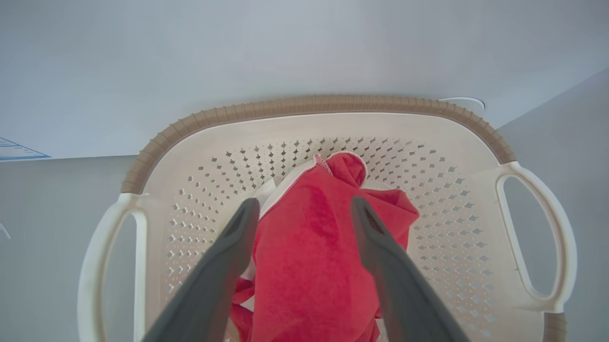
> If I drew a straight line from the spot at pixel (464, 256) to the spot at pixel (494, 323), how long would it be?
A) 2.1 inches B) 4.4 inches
A)
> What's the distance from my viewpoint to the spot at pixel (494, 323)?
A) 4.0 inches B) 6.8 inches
B)
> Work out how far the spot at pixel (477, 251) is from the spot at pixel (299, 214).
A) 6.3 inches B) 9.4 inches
A)
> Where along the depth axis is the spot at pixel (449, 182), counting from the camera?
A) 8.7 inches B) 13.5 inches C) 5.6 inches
A)
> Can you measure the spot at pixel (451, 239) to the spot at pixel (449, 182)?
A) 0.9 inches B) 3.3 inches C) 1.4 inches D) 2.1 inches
D)
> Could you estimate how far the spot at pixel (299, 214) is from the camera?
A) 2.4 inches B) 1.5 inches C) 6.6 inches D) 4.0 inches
C)
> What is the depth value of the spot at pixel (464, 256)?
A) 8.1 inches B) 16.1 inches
A)
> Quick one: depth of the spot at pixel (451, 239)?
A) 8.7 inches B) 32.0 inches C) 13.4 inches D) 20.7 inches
A)
